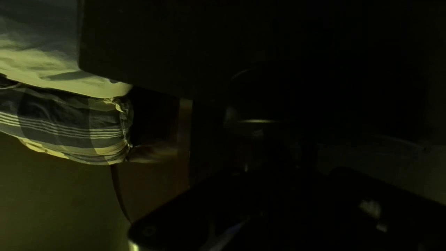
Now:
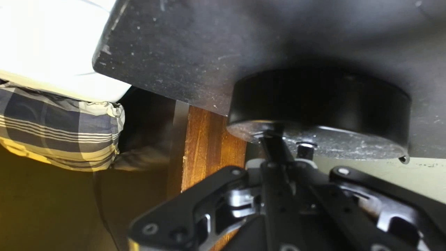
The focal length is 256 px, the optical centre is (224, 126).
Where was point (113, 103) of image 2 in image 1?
[121, 98]
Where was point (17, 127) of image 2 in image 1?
[31, 126]
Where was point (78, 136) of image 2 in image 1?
[90, 132]
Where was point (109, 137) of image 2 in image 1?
[119, 132]
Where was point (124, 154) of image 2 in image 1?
[137, 147]
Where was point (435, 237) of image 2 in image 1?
on the gripper
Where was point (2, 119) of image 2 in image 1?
[16, 119]
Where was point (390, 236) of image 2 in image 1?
on the gripper
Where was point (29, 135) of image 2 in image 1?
[43, 133]
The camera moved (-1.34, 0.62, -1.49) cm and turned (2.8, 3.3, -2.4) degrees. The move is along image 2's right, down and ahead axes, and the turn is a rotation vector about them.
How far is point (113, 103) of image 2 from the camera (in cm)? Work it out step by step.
Match in image 1: (121, 98)
Lens distortion: small
Corrected for the turn = (121, 98) rotated by (-2.8, -3.3, 2.4) degrees = (105, 105)
Shift in x = 105 − 113 = -8 px, too small to triangulate
Depth by eye ≈ 63.7 cm
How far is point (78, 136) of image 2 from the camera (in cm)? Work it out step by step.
Match in image 1: (90, 132)
Lens distortion: small
Corrected for the turn = (90, 132) rotated by (-2.8, -3.3, 2.4) degrees = (70, 139)
Shift in x = 70 − 78 = -8 px, too small to triangulate
Depth by eye ≈ 63.2 cm
